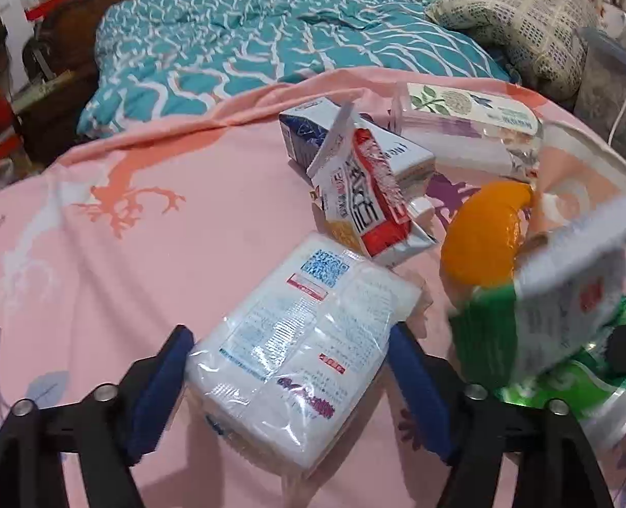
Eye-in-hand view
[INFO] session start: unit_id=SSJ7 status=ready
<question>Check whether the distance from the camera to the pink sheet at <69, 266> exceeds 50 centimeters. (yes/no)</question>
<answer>No</answer>
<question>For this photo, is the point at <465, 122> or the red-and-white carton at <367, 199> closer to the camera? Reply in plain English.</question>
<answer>I'd say the red-and-white carton.</answer>
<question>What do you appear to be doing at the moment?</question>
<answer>Picking up a plastic-wrapped pack</answer>
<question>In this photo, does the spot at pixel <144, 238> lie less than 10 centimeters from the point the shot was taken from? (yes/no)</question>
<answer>No</answer>
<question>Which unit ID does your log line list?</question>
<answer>The log line lists the unit ID as SSJ7.</answer>
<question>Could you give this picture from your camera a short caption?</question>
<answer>Gripper around a white wrapped pack</answer>
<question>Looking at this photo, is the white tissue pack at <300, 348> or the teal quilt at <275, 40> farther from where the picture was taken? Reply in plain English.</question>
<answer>The teal quilt is further away.</answer>
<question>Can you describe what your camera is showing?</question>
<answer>A white plastic-wrapped pack sits between two blue-padded gripper fingers on a pink patterned cloth, with assorted packages and an orange item nearby.</answer>
